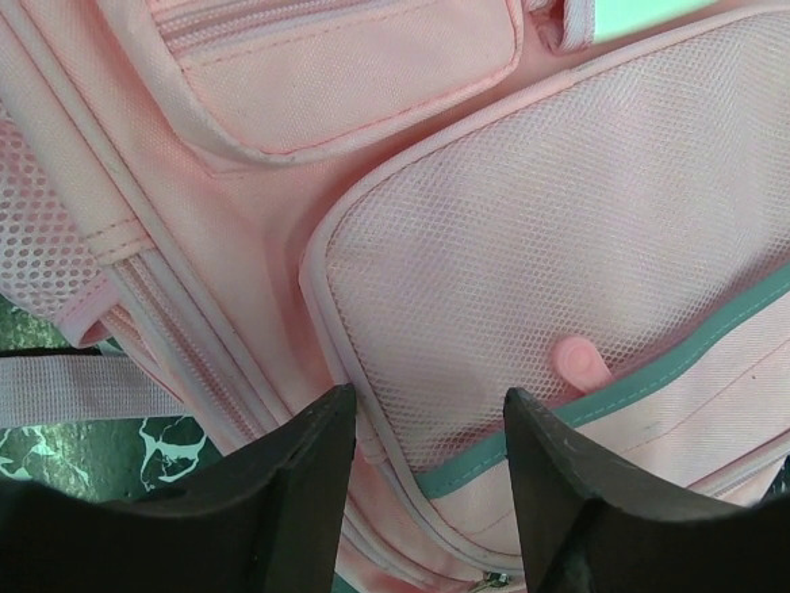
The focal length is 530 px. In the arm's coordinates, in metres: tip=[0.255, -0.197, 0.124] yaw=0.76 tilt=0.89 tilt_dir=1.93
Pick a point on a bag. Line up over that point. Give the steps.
Bag: at (434, 203)
Spot straight below the gripper: (424, 396)
Offset right in the picture ≈ 0.001 m
Offset up in the picture ≈ 0.054 m
Picture right, in the arm's axes = (cos(yaw), sin(yaw)) = (cos(0.76), sin(0.76)) = (0.725, 0.689)
Picture up, in the arm's axes = (-sin(yaw), cos(yaw)) = (-0.689, 0.725)
Move = offset right × picture right + offset up × picture up = 0.001 × (0.725, 0.689) + 0.054 × (-0.689, 0.725) = (-0.036, 0.040) m
Goal = tip + move = (0.255, -0.197) + (-0.036, 0.040) = (0.219, -0.157) m
Distance to move = √((-0.036)² + 0.040²) = 0.054 m
Lined up to begin with (within 0.02 m)? 0.054 ≥ 0.02, so no
